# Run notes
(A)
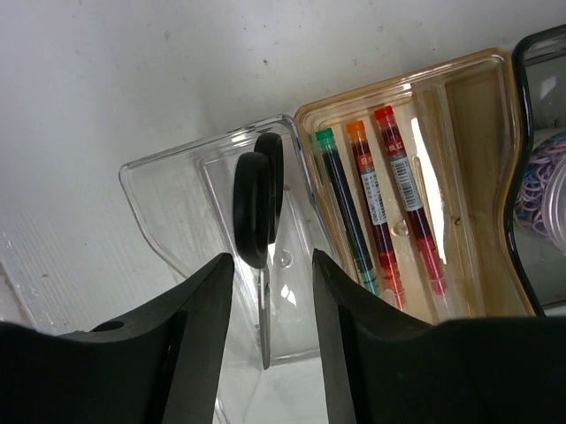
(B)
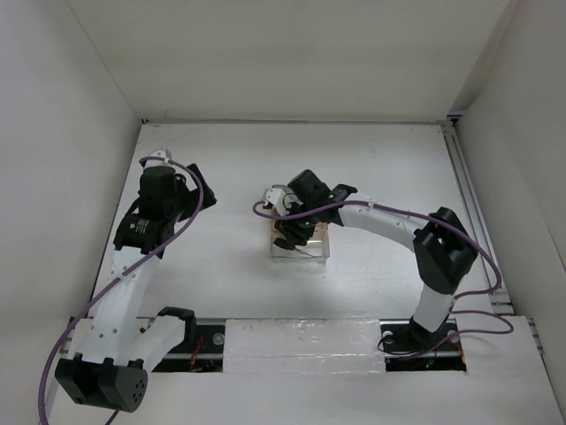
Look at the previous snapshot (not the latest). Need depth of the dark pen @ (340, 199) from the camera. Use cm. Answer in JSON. {"answer_cm": 19.7}
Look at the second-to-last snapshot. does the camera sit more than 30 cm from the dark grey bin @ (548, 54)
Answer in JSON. {"answer": false}
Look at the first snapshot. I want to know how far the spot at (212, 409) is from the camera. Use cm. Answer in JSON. {"answer_cm": 10.3}
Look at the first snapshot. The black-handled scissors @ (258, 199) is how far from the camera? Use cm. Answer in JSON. {"answer_cm": 11.4}
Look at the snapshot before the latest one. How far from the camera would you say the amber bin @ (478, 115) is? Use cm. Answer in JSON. {"answer_cm": 15.4}
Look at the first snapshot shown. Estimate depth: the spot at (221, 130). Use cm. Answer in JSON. {"answer_cm": 20.1}
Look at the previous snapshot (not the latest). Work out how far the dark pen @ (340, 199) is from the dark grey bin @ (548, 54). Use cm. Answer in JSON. {"answer_cm": 12.7}
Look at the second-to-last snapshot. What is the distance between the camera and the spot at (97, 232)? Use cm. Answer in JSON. {"answer_cm": 22.6}
